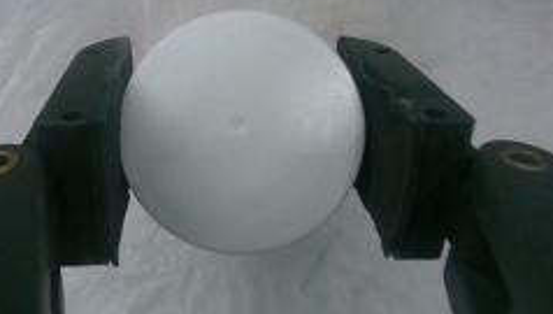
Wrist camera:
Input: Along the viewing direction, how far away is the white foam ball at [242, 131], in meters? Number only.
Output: 0.086
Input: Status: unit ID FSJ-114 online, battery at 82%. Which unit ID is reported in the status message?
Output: The unit ID is FSJ-114.
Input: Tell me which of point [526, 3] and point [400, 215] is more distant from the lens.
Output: point [526, 3]
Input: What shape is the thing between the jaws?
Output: It looks round, like a ball or disc.
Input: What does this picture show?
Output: A round white object is positioned between two dark gripper jaws above a pale surface.
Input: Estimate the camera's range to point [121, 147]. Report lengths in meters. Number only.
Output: 0.089
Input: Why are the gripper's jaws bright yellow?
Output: They aren't yellow; they're dark, nearly black.
